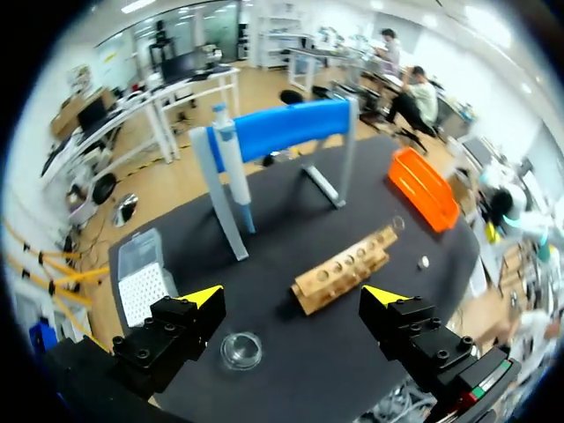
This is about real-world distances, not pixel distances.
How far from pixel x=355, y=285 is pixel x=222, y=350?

Approximately 30.5 centimeters.

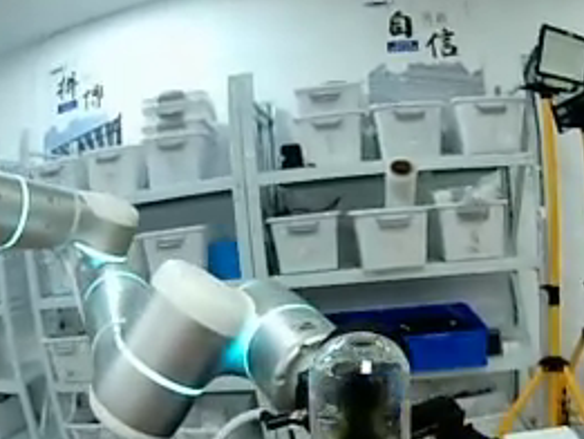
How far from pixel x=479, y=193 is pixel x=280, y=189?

Approximately 102.1 centimeters.

